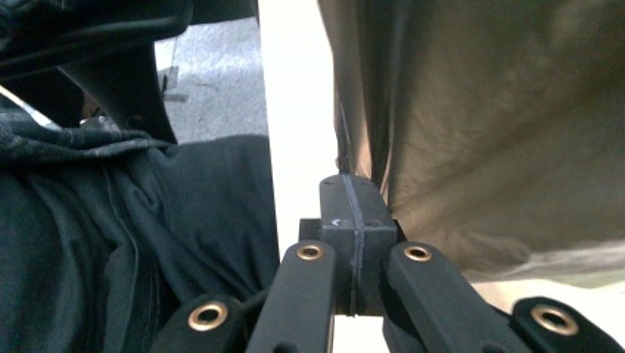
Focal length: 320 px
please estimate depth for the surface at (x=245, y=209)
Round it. Approximately 26 cm
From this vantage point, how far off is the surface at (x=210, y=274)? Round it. Approximately 25 cm
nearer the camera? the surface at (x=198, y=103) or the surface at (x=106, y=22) The surface at (x=106, y=22)
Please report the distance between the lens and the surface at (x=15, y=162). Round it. Approximately 24 cm
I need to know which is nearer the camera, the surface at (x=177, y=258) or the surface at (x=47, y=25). The surface at (x=177, y=258)
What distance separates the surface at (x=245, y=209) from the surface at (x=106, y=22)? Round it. Approximately 22 cm
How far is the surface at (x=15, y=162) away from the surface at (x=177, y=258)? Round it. Approximately 14 cm
